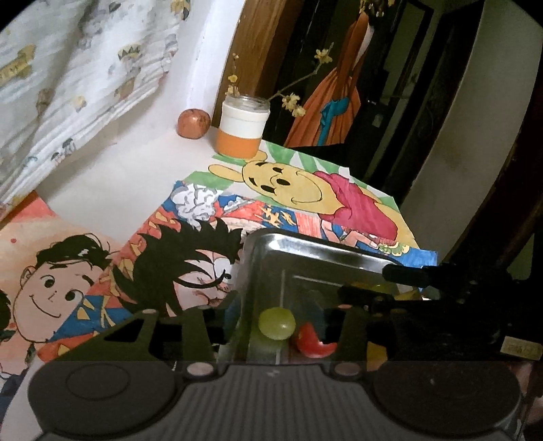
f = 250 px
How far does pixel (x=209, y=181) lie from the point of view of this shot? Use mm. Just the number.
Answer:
343
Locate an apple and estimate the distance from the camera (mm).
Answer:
(x=193, y=122), 420 mm
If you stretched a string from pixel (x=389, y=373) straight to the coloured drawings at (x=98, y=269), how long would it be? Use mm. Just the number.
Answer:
219
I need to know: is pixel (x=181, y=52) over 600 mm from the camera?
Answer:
no
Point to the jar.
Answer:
(x=243, y=130)
